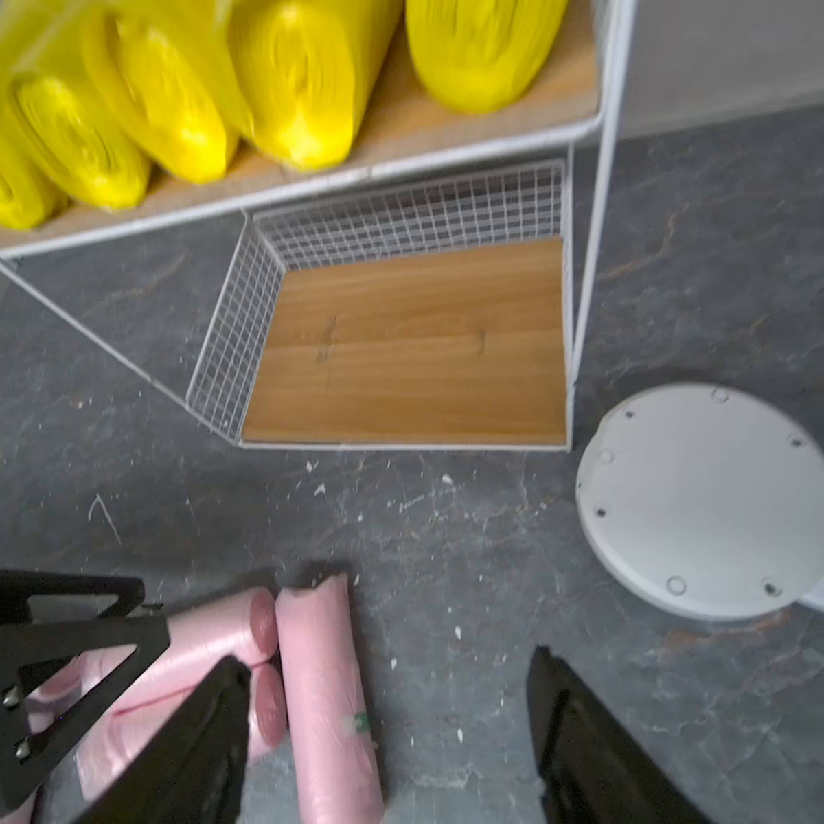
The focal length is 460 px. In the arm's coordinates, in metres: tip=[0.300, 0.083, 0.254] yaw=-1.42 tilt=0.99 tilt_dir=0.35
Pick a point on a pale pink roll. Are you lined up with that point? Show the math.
Pale pink roll: pixel (340, 796)
Going straight down, the gripper lands at: (502, 680)
Error right in the image ≈ -0.090 m
Error up in the image ≈ -0.055 m
Image right, in the arm's axes = (cos(yaw), sin(yaw)) = (cos(-1.42), sin(-1.42)) = (0.150, -0.989)
Image up, in the arm's axes = (-sin(yaw), cos(yaw)) = (0.989, 0.150)
Move = error right · image right + error up · image up = -0.090 · (0.150, -0.989) + (-0.055) · (0.989, 0.150) = (-0.068, 0.081) m
Goal = tip + move = (0.300, 0.083) + (-0.068, 0.081) = (0.232, 0.164) m
Length of the move = √((-0.068)² + 0.081²) = 0.106 m
Lined up (within 0.02 m)? 0.106 ≥ 0.02, so no
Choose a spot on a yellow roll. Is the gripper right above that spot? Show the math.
Yellow roll: pixel (478, 44)
Going straight down, the gripper lands at: (502, 680)
Error right in the image ≈ 0.032 m (measured parallel to the ground, though from here the point appears left of the landing spot)
Error up in the image ≈ 0.163 m
Image right, in the arm's axes = (cos(yaw), sin(yaw)) = (cos(-1.42), sin(-1.42)) = (0.150, -0.989)
Image up, in the arm's axes = (-sin(yaw), cos(yaw)) = (0.989, 0.150)
Move = error right · image right + error up · image up = 0.032 · (0.150, -0.989) + 0.163 · (0.989, 0.150) = (0.166, -0.007) m
Goal = tip + move = (0.300, 0.083) + (0.166, -0.007) = (0.466, 0.076) m
Length of the move = √(0.166² + (-0.007)²) = 0.166 m
Lined up (within 0.02 m)? 0.166 ≥ 0.02, so no
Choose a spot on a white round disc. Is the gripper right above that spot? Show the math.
White round disc: pixel (706, 485)
Going straight down, the gripper lands at: (502, 680)
Error right in the image ≈ 0.127 m
Error up in the image ≈ 0.090 m
Image right, in the arm's axes = (cos(yaw), sin(yaw)) = (cos(-1.42), sin(-1.42)) = (0.150, -0.989)
Image up, in the arm's axes = (-sin(yaw), cos(yaw)) = (0.989, 0.150)
Move = error right · image right + error up · image up = 0.127 · (0.150, -0.989) + 0.090 · (0.989, 0.150) = (0.108, -0.112) m
Goal = tip + move = (0.300, 0.083) + (0.108, -0.112) = (0.408, -0.029) m
Length of the move = √(0.108² + (-0.112)²) = 0.156 m
Lined up (within 0.02 m)? 0.156 ≥ 0.02, so no
